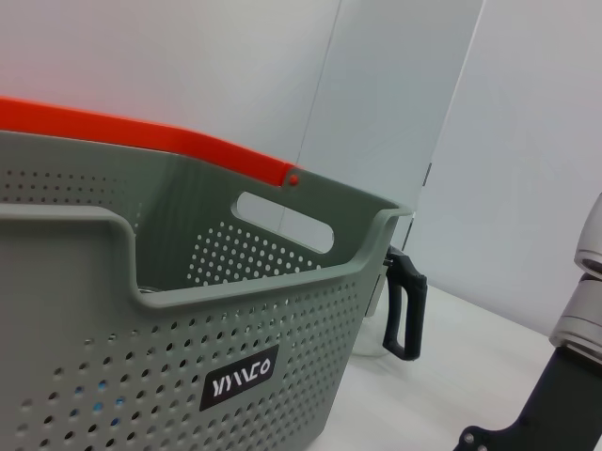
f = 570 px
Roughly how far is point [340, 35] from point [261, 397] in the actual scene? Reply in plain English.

Close to 50.5 cm.

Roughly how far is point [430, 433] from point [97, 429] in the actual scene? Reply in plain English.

Close to 35.5 cm.

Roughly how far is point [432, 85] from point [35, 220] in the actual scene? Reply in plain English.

Close to 84.4 cm.

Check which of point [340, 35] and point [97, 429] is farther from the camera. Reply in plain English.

Point [340, 35], by depth.

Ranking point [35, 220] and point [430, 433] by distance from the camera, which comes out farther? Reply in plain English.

Point [430, 433] sits farther back.

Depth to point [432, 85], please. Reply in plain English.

93.0 cm.

